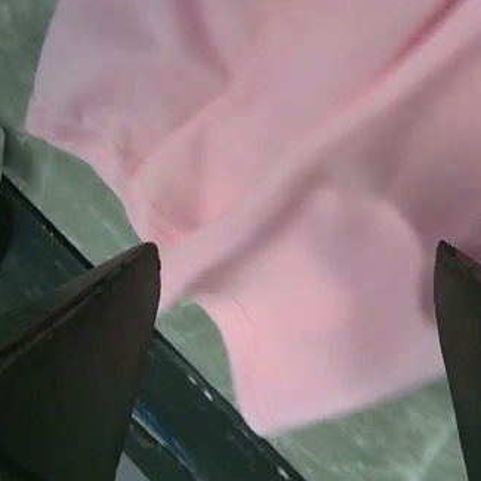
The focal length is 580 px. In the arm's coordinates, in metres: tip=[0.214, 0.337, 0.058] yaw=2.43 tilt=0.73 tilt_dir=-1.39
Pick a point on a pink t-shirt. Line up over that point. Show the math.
Pink t-shirt: pixel (338, 54)
Going straight down, the gripper lands at: (381, 194)
Error right in the image ≈ -0.015 m
Error up in the image ≈ 0.042 m
Image right, in the arm's axes = (cos(yaw), sin(yaw)) = (cos(2.43), sin(2.43)) = (-0.757, 0.653)
Image up, in the arm's axes = (-sin(yaw), cos(yaw)) = (-0.653, -0.757)
Move = error right × image right + error up × image up = -0.015 × (-0.757, 0.653) + 0.042 × (-0.653, -0.757) = (-0.016, -0.042) m
Goal = tip + move = (0.214, 0.337) + (-0.016, -0.042) = (0.198, 0.295) m
Length of the move = √((-0.016)² + (-0.042)²) = 0.045 m
Lined up to begin with (within 0.02 m)? 0.045 ≥ 0.02, so no
